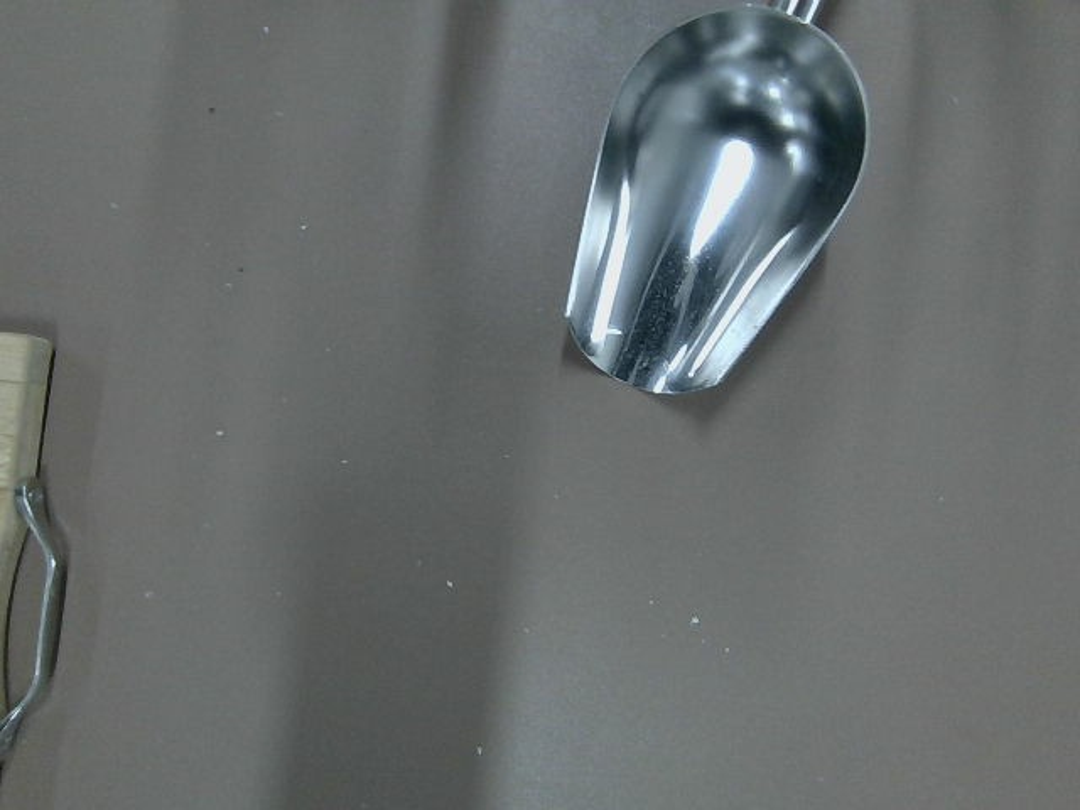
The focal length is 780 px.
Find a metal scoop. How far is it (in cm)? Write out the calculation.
Location: (729, 164)
Endpoints: (599, 154), (833, 225)
Span in the image = √((833 - 599)² + (225 - 154)²) = 245 px
Physical span ≈ 9.2 cm
Depth = focal length · physical span / span in the image = 780 · 9.2 / 245 = 29.3 cm
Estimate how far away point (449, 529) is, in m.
0.323
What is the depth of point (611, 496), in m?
0.320
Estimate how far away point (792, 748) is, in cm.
31.1
